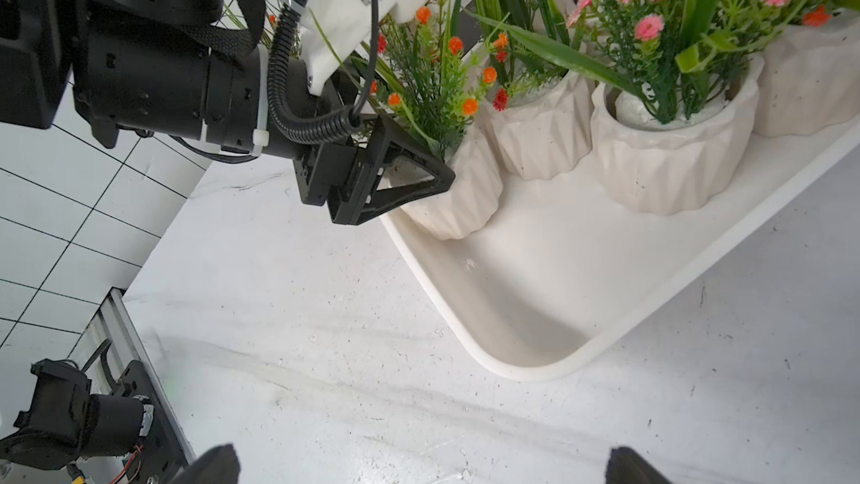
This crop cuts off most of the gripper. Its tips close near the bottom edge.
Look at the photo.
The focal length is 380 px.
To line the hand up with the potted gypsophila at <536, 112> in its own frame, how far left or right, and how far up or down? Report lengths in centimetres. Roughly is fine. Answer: right by 8 centimetres / up by 5 centimetres
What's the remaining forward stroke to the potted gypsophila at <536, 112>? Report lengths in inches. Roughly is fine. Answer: 9 inches
